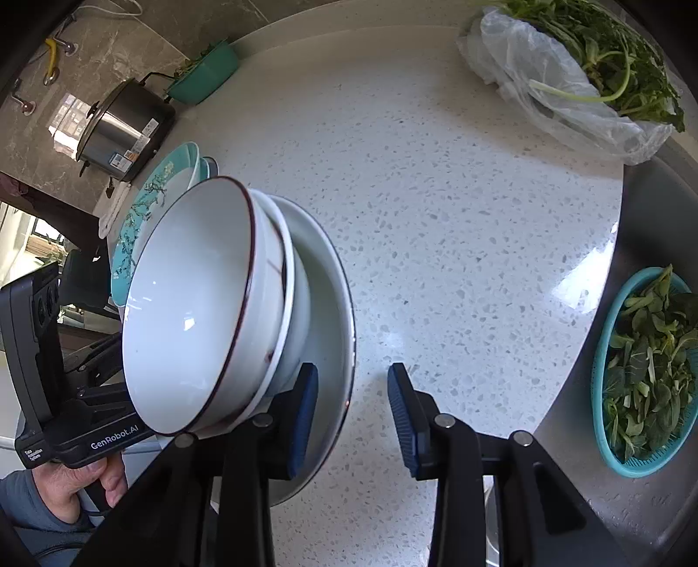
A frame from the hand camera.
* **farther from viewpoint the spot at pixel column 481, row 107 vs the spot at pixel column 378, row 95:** The spot at pixel column 378, row 95.
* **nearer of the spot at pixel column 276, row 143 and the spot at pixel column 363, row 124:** The spot at pixel column 363, row 124.
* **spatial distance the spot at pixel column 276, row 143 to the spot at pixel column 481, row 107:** 18 centimetres.
